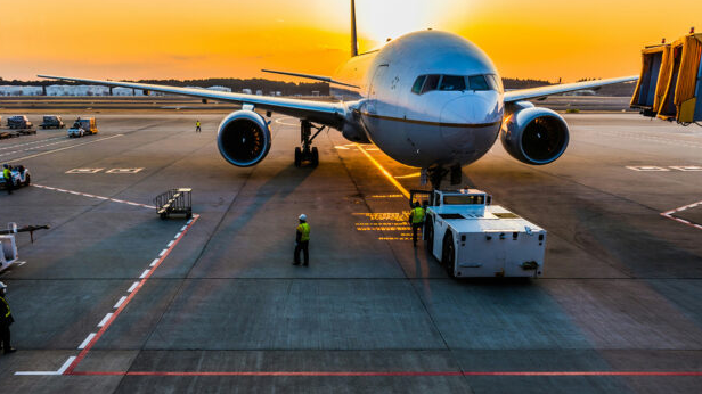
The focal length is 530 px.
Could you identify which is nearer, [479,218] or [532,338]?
[532,338]

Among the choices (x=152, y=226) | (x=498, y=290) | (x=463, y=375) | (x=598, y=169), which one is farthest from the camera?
(x=598, y=169)

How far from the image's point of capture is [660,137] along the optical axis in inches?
2608

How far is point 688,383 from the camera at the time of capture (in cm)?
1084

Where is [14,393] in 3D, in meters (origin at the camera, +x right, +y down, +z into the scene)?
(-6.29, 3.67, 9.13)

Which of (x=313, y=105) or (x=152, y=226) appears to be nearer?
(x=152, y=226)

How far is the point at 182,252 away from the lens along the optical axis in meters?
18.1

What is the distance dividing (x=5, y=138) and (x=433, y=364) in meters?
59.8

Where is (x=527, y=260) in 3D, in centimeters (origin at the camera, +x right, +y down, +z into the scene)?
(502, 187, 1602)

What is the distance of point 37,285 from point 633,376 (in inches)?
600

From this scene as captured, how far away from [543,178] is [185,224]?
2321 centimetres

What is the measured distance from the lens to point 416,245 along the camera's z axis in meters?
19.7

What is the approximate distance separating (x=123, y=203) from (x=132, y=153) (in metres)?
20.8

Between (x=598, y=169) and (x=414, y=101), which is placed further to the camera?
(x=598, y=169)

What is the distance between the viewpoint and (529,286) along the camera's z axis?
1606 cm

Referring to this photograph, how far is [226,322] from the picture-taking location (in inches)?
496

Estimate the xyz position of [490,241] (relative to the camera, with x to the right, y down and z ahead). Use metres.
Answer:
(3.93, 1.32, 15.75)

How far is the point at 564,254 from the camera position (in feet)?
62.7

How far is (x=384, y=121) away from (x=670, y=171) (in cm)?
2544

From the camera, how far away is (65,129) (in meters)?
68.9

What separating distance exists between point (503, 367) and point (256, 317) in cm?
578

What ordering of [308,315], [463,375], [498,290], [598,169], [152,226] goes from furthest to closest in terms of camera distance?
[598,169] > [152,226] > [498,290] > [308,315] > [463,375]

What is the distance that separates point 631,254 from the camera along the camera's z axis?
63.8ft
